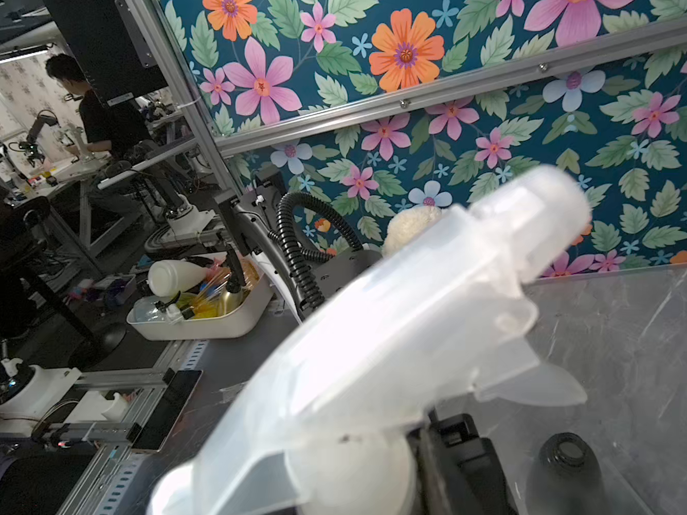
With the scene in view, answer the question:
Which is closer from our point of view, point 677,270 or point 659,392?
point 659,392

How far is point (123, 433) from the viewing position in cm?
71.1

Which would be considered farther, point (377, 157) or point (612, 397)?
point (377, 157)

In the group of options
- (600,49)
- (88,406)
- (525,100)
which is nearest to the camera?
(600,49)

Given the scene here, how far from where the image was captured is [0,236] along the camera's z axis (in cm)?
174.6

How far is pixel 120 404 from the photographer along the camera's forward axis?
2.567 ft

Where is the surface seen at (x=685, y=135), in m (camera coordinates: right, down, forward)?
(0.551, -0.183, 0.544)

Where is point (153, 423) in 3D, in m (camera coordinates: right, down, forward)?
(-0.387, 0.317, 0.714)

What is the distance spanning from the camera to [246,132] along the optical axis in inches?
25.98

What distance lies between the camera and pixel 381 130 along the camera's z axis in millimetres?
623

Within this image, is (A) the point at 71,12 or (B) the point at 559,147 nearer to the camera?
(B) the point at 559,147

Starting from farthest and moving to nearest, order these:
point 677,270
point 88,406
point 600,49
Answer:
1. point 88,406
2. point 677,270
3. point 600,49

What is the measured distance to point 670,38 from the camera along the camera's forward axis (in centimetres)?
45.9

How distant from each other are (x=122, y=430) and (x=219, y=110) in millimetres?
631

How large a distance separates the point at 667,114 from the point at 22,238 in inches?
101.12

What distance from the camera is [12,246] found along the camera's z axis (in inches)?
71.07

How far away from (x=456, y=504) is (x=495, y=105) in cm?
61.9

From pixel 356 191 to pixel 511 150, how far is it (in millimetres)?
290

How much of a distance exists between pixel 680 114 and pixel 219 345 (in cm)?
97.0

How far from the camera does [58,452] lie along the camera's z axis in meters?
0.78

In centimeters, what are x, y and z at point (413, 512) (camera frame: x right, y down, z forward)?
(1.4, 4.8, 6.9)

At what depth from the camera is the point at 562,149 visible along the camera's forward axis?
0.59 metres

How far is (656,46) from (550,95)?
0.13 m
